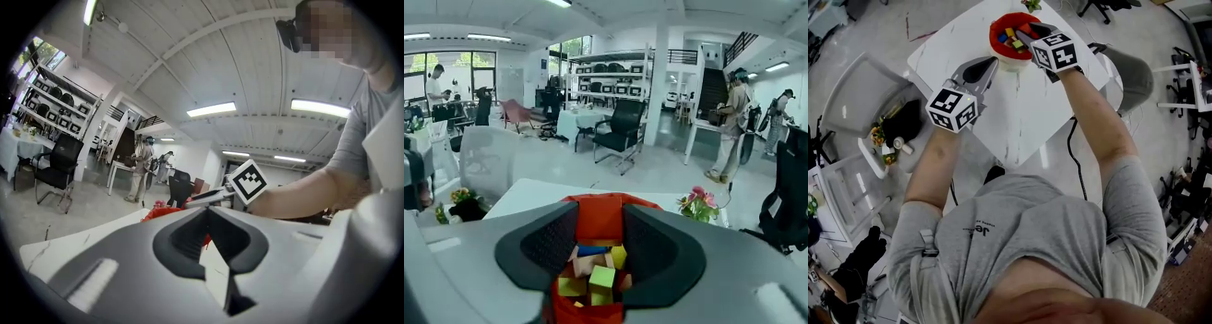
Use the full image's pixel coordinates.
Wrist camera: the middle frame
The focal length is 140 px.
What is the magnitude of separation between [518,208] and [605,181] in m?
1.479

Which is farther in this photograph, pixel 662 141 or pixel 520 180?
pixel 662 141

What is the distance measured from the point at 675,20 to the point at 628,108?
7.189ft

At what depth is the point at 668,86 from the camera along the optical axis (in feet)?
22.006

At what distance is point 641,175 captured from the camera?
201.1 centimetres

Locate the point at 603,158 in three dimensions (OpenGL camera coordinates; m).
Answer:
(-0.039, 0.061, -2.344)

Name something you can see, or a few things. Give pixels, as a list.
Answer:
- red block (599, 223)

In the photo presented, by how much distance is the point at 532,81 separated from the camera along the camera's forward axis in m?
4.929

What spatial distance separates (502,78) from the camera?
151.72 inches

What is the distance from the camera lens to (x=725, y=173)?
1.759m

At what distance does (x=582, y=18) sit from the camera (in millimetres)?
2037

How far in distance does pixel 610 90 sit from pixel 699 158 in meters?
2.326

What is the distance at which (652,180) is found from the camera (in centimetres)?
190.9

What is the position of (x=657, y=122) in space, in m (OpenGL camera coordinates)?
(1.107, 0.804, -2.815)

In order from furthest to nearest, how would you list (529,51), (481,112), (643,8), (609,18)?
1. (529,51)
2. (609,18)
3. (643,8)
4. (481,112)

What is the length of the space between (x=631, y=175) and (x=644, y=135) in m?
1.380

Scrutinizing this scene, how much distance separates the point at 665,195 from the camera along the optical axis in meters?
0.524

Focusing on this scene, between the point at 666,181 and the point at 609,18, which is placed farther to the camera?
the point at 609,18
